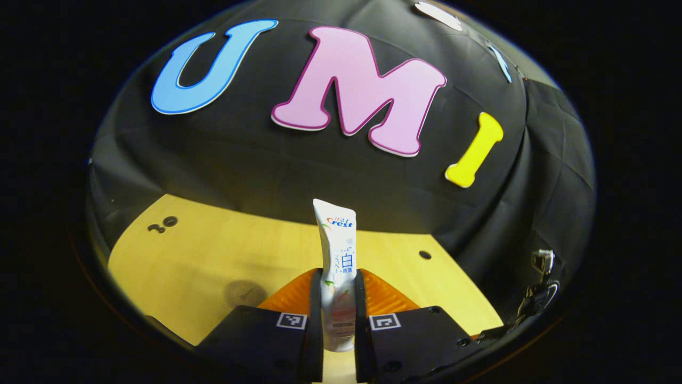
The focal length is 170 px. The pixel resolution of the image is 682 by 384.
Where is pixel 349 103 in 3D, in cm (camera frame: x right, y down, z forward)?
(1.7, -22.6, 31.4)

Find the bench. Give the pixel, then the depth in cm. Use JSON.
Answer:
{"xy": [212, 255], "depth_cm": 29.2}

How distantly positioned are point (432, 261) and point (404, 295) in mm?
526

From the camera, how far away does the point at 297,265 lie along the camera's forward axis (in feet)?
1.204

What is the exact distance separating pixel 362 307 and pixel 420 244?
23.32 inches

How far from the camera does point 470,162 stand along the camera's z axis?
441mm

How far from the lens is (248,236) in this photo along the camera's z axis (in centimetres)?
40.0

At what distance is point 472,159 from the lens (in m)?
0.433

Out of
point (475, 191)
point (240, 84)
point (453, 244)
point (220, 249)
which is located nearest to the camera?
point (240, 84)

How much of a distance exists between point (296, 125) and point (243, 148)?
0.142 meters

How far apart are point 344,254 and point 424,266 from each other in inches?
18.44

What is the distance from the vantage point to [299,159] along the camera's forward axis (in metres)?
0.383

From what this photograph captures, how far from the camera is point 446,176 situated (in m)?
0.457

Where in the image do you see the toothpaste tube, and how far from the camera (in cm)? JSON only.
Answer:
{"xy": [337, 255], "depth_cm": 12.7}

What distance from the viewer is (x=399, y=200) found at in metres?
0.503

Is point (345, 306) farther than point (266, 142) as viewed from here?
No

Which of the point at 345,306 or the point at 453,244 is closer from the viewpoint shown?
the point at 345,306

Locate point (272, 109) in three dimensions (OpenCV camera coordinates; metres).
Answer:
(-0.144, -0.208, 0.294)

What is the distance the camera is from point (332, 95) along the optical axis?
299mm
